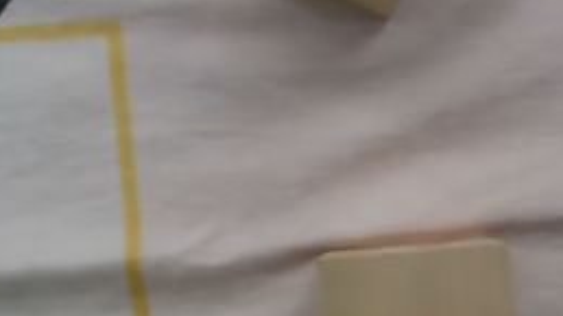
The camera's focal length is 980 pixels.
- does the camera sit more than 200 millimeters from the spot at x=472, y=179
Yes or no?
- Yes.
- Camera distance of the spot at x=88, y=186? Tell me briefly.
- The spot at x=88, y=186 sits about 369 millimeters away.
- What's the camera's distance to the spot at x=492, y=125? Tell me briefly.
- Roughly 354 millimeters.
